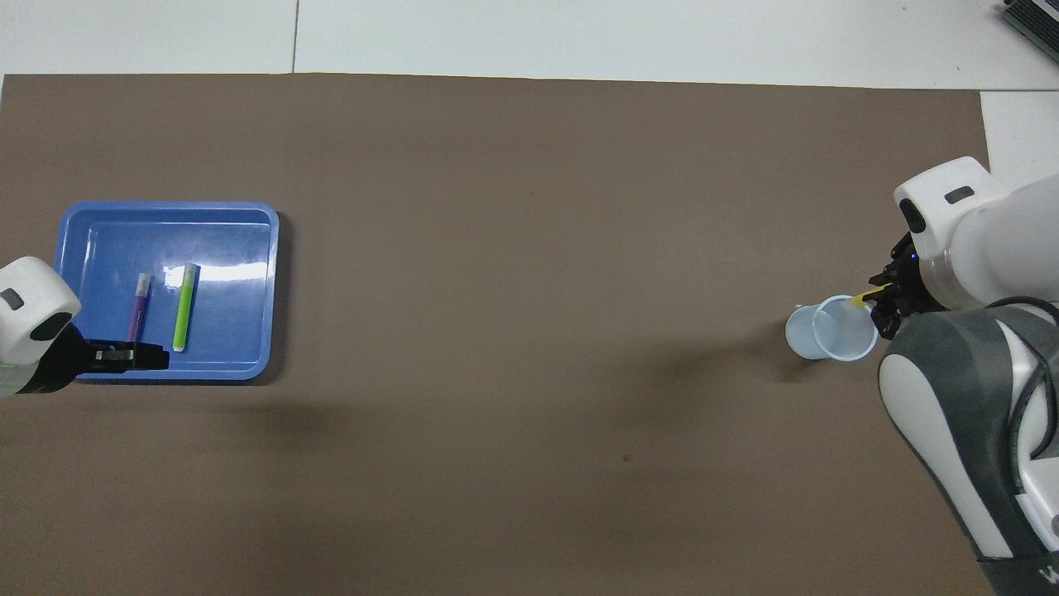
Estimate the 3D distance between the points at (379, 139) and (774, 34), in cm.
68.0
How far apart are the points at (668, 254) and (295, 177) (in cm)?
60.3
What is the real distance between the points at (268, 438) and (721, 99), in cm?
89.0
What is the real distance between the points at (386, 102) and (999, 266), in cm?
83.1
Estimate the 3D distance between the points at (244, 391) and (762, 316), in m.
0.80
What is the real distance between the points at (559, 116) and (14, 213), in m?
0.88
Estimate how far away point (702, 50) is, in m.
0.95
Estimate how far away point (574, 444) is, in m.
0.85
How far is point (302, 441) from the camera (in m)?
0.85
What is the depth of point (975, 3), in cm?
96.7
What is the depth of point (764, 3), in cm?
96.3
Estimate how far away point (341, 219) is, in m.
0.90
